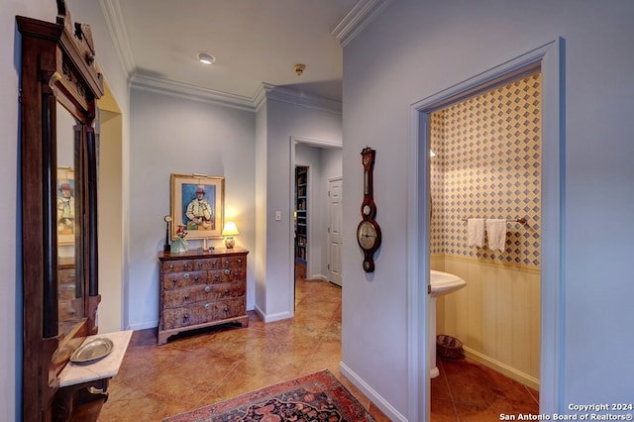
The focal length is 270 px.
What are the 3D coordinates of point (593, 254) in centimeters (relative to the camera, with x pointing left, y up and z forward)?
(-97, -15, 95)

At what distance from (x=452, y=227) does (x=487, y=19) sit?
1.90 meters

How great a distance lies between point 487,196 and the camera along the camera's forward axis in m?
2.40

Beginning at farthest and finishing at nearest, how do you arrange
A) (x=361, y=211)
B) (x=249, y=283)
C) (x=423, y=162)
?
1. (x=249, y=283)
2. (x=361, y=211)
3. (x=423, y=162)

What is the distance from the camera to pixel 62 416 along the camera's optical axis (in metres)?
1.13

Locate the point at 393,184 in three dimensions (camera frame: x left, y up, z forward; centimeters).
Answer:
(-51, 17, 178)

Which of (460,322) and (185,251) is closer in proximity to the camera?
(460,322)

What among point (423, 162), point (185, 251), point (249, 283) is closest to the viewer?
point (423, 162)

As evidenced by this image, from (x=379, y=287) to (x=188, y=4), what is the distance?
8.23ft

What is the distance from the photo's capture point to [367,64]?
205 cm

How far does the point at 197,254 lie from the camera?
3020 millimetres

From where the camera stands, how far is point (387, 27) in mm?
1856

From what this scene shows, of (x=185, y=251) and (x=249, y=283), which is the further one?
(x=249, y=283)

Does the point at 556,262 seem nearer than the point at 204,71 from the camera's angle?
Yes

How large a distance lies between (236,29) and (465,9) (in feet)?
5.86

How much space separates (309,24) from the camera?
2234mm

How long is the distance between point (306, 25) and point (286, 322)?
3.17 metres

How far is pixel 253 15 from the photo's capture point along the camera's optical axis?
2125 millimetres

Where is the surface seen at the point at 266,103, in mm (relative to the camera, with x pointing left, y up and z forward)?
(626, 1346, 3391)

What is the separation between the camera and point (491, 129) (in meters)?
2.35

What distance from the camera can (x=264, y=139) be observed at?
3439mm

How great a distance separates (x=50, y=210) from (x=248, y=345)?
7.76 ft

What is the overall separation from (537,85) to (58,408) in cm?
337
